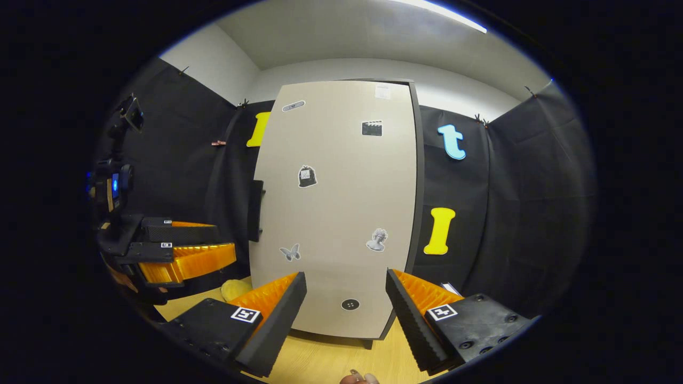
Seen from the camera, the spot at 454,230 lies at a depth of 73.7 centimeters.
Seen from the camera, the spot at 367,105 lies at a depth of 31.5 centimeters.
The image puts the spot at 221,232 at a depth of 82.4 centimeters.
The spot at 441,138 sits 81.7 centimeters from the camera.
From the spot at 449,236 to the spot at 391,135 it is 72.8 centimeters.
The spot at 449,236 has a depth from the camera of 73.7 centimeters.
